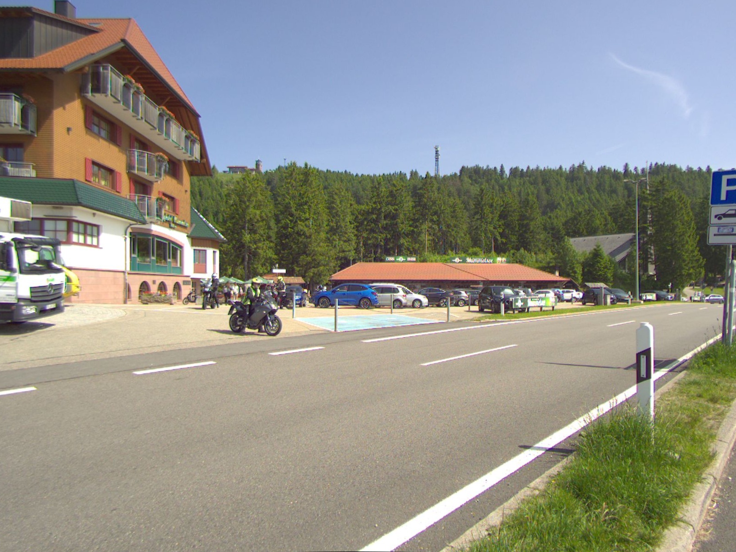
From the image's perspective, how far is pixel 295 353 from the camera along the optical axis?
961 centimetres

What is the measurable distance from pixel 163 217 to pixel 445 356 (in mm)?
33165

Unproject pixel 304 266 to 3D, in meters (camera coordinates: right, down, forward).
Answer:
(-9.61, -1.40, 68.53)

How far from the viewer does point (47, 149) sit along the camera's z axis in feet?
74.9

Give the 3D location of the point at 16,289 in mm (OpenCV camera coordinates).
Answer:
(-9285, 335, 11777)

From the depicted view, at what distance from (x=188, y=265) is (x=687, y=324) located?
37646mm

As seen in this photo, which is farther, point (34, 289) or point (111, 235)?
point (111, 235)

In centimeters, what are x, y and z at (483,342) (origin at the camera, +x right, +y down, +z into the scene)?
(277, 154, 1091)

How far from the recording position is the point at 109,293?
2623 cm

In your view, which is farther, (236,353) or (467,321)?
(467,321)

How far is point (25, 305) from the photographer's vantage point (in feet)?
39.6

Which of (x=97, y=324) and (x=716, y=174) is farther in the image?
(x=97, y=324)

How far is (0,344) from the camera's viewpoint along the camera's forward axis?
33.2ft

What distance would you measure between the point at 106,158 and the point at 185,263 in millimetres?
14081

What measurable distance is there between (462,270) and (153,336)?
2599 inches

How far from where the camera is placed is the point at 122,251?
2749cm

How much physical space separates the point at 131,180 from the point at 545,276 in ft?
221

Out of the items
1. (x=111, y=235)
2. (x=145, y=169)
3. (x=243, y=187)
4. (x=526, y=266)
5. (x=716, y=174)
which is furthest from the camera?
(x=526, y=266)

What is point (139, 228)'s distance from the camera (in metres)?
32.5

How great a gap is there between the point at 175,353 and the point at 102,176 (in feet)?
78.4

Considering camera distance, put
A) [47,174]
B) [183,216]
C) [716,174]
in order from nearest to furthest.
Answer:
[716,174] → [47,174] → [183,216]

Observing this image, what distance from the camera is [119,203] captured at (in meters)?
26.2

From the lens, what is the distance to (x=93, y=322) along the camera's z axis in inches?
537
